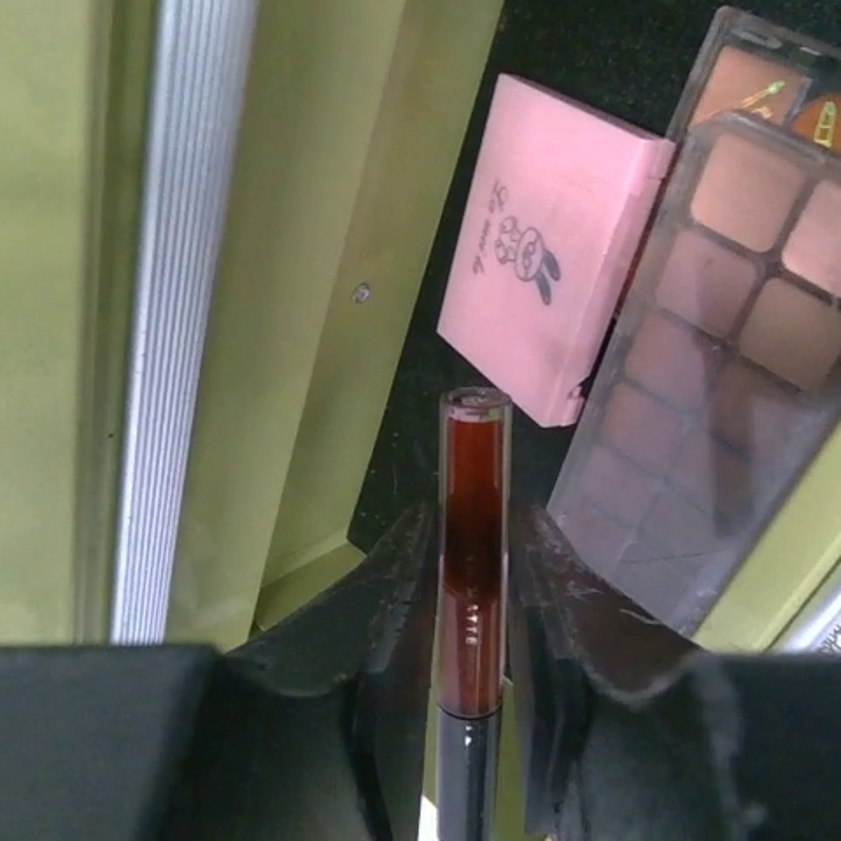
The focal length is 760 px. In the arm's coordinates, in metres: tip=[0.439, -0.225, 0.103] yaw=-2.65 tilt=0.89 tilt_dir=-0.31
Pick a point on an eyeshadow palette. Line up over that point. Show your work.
Eyeshadow palette: at (796, 253)
Going straight down, the gripper lands at: (629, 456)
Offset right in the image ≈ 0.040 m
Offset up in the image ≈ 0.052 m
Image right, in the arm's axes = (cos(yaw), sin(yaw)) = (cos(-2.65), sin(-2.65)) = (-0.882, -0.472)
Image up, in the arm's axes = (-sin(yaw), cos(yaw)) = (0.472, -0.882)
Move = offset right × image right + offset up × image up = 0.040 × (-0.882, -0.472) + 0.052 × (0.472, -0.882) = (-0.011, -0.065) m
New position = tip + move = (0.439, -0.225) + (-0.011, -0.065) = (0.428, -0.290) m
Distance to move = √((-0.011)² + (-0.065)²) = 0.066 m
Lined up already (within 0.02 m)? 0.066 ≥ 0.02, so no
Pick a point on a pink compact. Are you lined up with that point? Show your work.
Pink compact: at (568, 174)
Going straight down, the gripper lands at: (629, 456)
Offset right in the image ≈ -0.013 m
Offset up in the image ≈ 0.068 m
Image right, in the arm's axes = (cos(yaw), sin(yaw)) = (cos(-2.65), sin(-2.65)) = (-0.882, -0.472)
Image up, in the arm's axes = (-sin(yaw), cos(yaw)) = (0.472, -0.882)
Move = offset right × image right + offset up × image up = -0.013 × (-0.882, -0.472) + 0.068 × (0.472, -0.882) = (0.044, -0.054) m
New position = tip + move = (0.439, -0.225) + (0.044, -0.054) = (0.483, -0.279) m
Distance to move = √(0.044² + (-0.054)²) = 0.070 m
Lined up (within 0.02 m)? 0.070 ≥ 0.02, so no
